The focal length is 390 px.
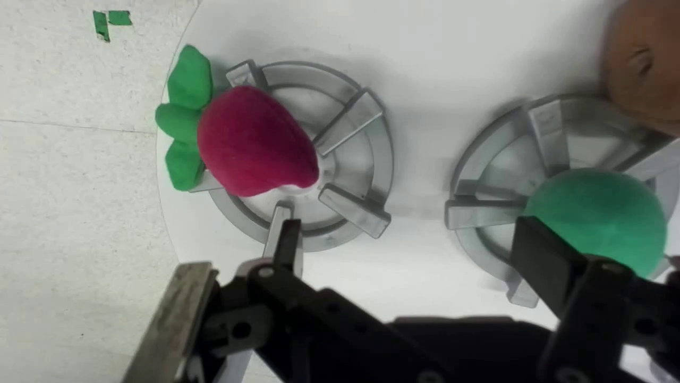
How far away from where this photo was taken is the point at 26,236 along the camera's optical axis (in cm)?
91.8

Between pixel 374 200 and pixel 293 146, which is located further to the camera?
pixel 374 200

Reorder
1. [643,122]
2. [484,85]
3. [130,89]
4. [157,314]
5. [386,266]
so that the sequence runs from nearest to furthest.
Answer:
1. [157,314]
2. [643,122]
3. [484,85]
4. [386,266]
5. [130,89]

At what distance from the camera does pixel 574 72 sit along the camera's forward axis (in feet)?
0.724

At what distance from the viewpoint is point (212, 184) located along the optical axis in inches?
9.93

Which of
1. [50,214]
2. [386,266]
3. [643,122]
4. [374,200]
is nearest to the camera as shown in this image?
[643,122]

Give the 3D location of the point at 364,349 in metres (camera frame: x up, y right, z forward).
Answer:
(-0.031, 0.005, 0.078)

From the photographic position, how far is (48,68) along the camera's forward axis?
75.2 centimetres

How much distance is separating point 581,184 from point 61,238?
1055mm

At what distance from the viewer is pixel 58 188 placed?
0.855 m

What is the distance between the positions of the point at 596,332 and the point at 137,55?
2.685ft

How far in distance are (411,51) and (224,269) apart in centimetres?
21.2

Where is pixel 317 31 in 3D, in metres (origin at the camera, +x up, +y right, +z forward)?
(0.095, -0.014, 0.231)

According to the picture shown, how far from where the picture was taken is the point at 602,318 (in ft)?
0.290

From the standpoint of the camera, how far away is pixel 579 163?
236mm

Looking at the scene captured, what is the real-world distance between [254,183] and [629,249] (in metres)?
0.181

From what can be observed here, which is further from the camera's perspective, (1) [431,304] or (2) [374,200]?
(1) [431,304]

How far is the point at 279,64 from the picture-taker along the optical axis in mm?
236

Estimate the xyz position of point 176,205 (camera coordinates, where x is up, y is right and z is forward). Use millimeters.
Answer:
(-10, -124, 294)

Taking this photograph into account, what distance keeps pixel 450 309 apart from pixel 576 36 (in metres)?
0.195

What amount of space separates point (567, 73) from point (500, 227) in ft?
0.330

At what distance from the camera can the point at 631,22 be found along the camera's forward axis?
0.617ft
